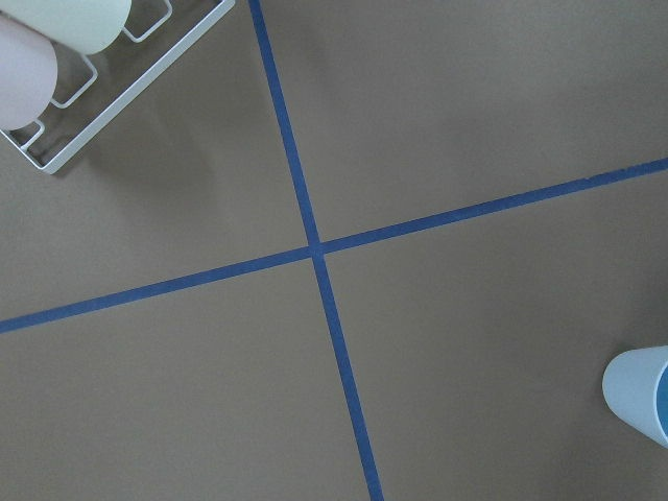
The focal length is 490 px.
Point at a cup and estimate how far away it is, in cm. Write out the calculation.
Pixel: (28, 65)
Edge pixels: (28, 28), (28, 123)
Span in the image = 123 − 28 = 95 px
Real span ≈ 6.2 cm
Distance = focal length × real span ÷ span in the image = 490 × 6.2 ÷ 95 = 32.0 cm
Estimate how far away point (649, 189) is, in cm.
40.4
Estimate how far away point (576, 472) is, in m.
0.376
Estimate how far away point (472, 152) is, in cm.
41.2
